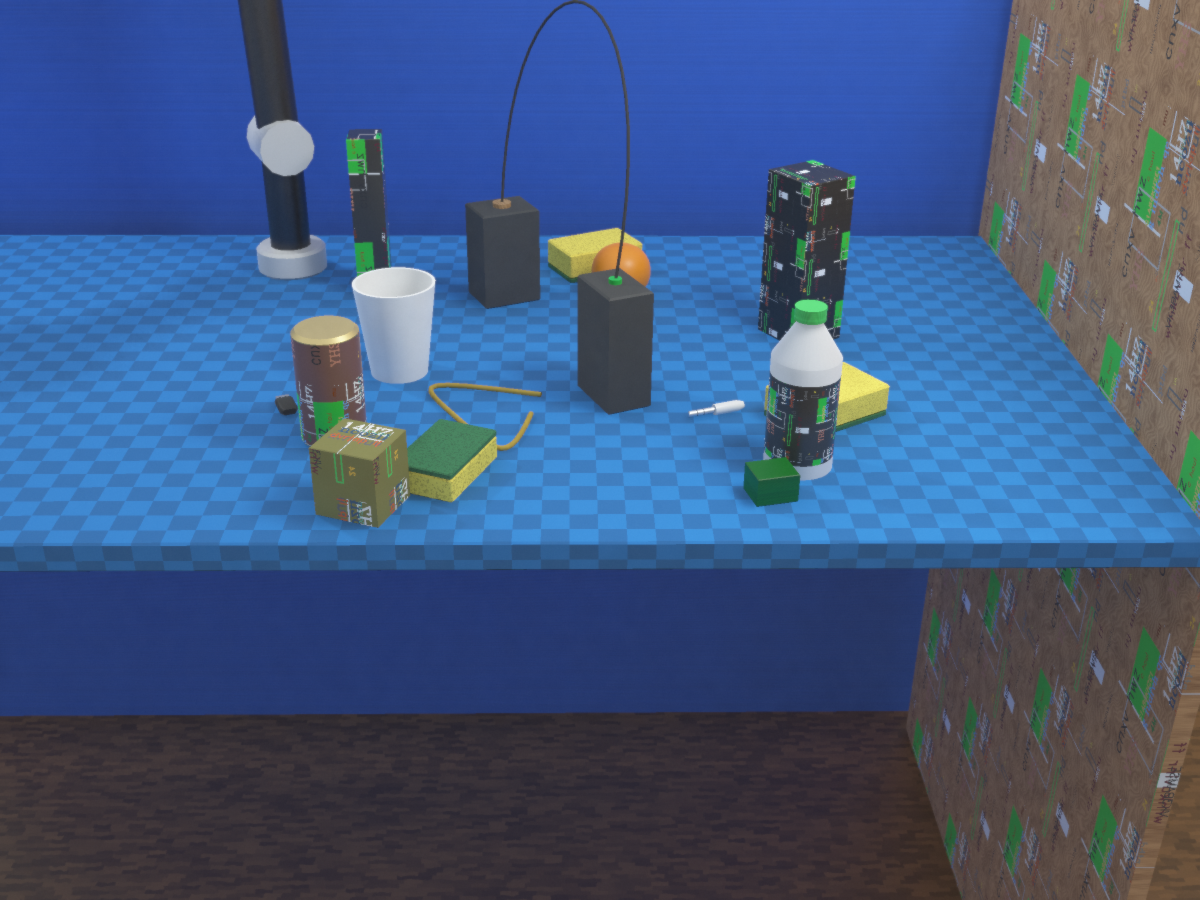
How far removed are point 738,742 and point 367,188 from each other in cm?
118.6

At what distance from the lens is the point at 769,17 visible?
1.849 m

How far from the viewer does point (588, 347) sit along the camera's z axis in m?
1.450

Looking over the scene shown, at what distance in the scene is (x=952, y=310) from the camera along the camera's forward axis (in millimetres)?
1701

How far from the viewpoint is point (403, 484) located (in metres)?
1.273

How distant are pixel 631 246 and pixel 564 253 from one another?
0.350 ft

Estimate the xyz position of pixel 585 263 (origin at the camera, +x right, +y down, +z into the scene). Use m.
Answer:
(-0.019, -0.240, 1.766)

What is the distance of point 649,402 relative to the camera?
4.777 feet

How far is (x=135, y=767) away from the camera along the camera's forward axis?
2279mm

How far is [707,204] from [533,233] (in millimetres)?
393

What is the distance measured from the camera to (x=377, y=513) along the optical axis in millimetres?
1233

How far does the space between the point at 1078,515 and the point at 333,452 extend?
685mm

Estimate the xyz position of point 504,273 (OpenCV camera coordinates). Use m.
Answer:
(-0.117, -0.216, 1.679)

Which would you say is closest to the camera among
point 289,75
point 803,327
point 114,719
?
point 803,327

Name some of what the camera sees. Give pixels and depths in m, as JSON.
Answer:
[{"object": "box", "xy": [360, 472], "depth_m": 1.217}, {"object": "cup", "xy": [396, 321], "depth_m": 1.459}]

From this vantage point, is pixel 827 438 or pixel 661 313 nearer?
pixel 827 438

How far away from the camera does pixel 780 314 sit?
1599mm

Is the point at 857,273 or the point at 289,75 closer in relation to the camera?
the point at 289,75
